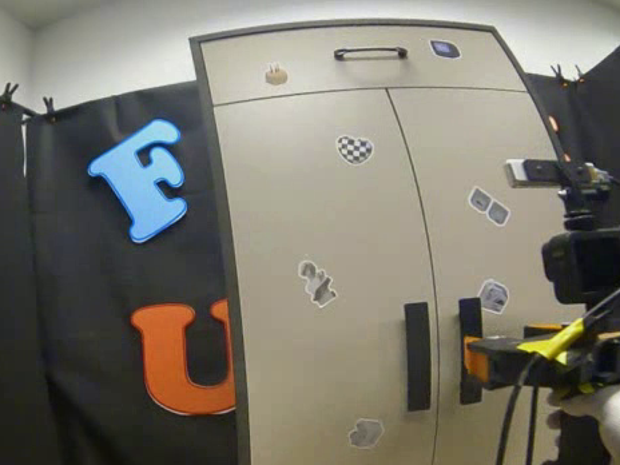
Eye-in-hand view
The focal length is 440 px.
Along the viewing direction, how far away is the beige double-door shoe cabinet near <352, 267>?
52.9 centimetres
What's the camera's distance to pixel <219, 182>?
53.8 centimetres
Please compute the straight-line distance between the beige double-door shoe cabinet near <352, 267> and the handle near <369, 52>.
36.1 centimetres
